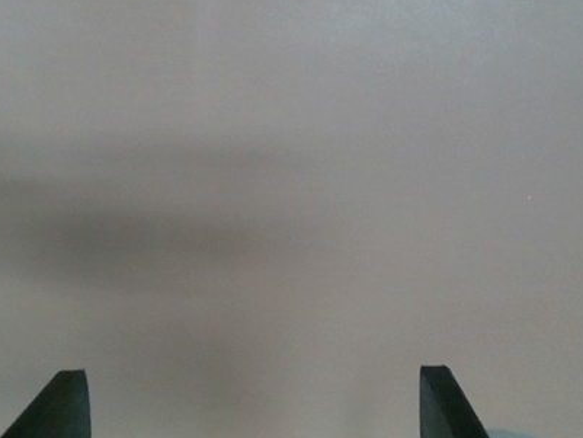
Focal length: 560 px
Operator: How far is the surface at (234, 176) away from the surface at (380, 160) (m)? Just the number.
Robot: 0.16
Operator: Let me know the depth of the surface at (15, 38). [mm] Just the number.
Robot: 588
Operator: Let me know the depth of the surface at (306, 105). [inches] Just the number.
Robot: 23
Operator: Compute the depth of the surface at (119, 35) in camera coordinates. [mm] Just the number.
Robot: 583
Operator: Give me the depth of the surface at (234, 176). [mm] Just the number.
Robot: 621
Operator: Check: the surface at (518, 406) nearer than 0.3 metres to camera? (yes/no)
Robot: no
